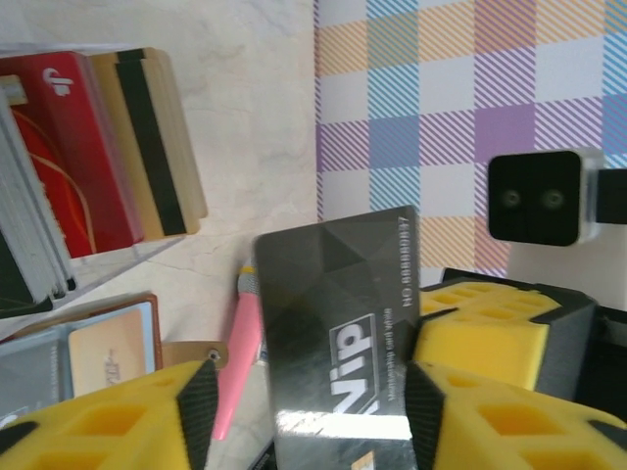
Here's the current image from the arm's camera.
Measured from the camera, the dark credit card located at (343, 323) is 10.1 centimetres away.
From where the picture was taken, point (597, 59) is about 56.3 centimetres away.
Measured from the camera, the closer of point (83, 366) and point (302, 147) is point (83, 366).
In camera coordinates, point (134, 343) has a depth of 25.3 centimetres.
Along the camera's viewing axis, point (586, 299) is 13.8 centimetres out.
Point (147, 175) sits 18.9 centimetres from the camera.
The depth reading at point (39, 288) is 14.9 centimetres.
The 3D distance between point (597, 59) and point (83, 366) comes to 73.5 centimetres.
